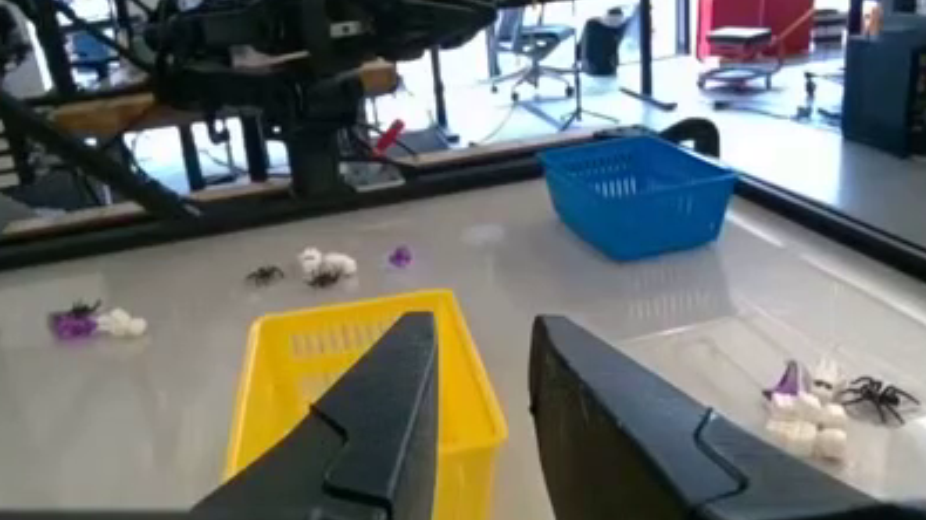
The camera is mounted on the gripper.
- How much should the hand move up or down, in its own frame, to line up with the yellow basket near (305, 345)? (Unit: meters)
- In the end effector's frame, the vertical correction needed to align with the yellow basket near (305, 345) is 0.154 meters down.
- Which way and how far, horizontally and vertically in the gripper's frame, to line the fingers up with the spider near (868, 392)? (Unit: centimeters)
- The sideways and vertical offset from the gripper's axis to the spider near (868, 392) is 20.9 centimeters to the right and 15.6 centimeters down.
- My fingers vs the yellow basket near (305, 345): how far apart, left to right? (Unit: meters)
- Just about 0.081 meters to the left.
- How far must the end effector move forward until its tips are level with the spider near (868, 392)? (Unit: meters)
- Approximately 0.233 meters.
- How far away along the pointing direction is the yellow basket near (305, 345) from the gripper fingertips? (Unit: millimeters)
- 278 millimeters in the pointing direction.
